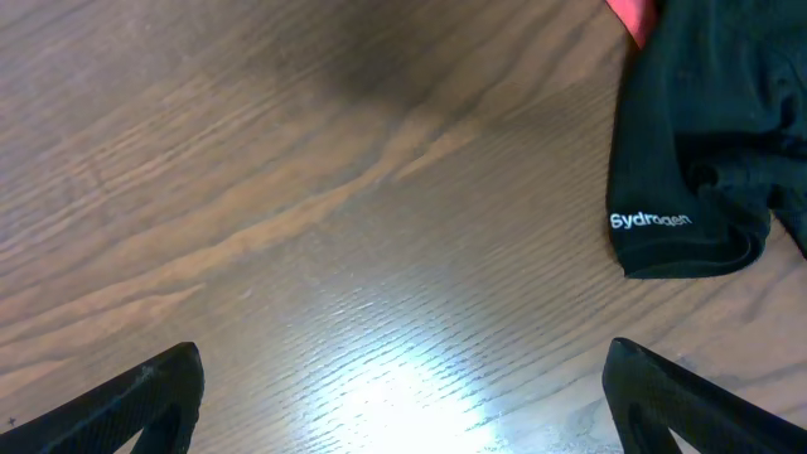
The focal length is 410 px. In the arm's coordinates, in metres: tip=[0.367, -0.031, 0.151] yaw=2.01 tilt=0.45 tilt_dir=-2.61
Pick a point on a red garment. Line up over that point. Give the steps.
Red garment: at (632, 18)
Spot straight below the gripper: (412, 285)
Offset right in the picture ~ 0.132 m
Offset up in the picture ~ 0.163 m
Picture right, in the arm's axes = (cos(yaw), sin(yaw)) = (cos(2.01), sin(2.01)) = (-0.425, 0.905)
Picture up, in the arm's axes = (-sin(yaw), cos(yaw)) = (-0.905, -0.425)
Move = offset right * picture right + offset up * picture up = 0.132 * (-0.425, 0.905) + 0.163 * (-0.905, -0.425) = (-0.204, 0.050) m
Target = tip + move = (0.367, -0.031) + (-0.204, 0.050) = (0.163, 0.019) m
Length of the move = sqrt((-0.204)**2 + 0.050**2) = 0.210 m
Lined up before the move (within 0.02 m)? 0.210 >= 0.02, so no
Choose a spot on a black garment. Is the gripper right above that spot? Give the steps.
Black garment: at (710, 157)
Spot straight below the gripper: (412, 285)
Offset right in the picture ~ 0.167 m
Offset up in the picture ~ 0.076 m
Picture right, in the arm's axes = (cos(yaw), sin(yaw)) = (cos(2.01), sin(2.01)) = (-0.425, 0.905)
Picture up, in the arm's axes = (-sin(yaw), cos(yaw)) = (-0.905, -0.425)
Move = offset right * picture right + offset up * picture up = 0.167 * (-0.425, 0.905) + 0.076 * (-0.905, -0.425) = (-0.140, 0.119) m
Target = tip + move = (0.367, -0.031) + (-0.140, 0.119) = (0.227, 0.088) m
Length of the move = sqrt((-0.140)**2 + 0.119**2) = 0.184 m
Lined up (within 0.02 m)? 0.184 >= 0.02, so no
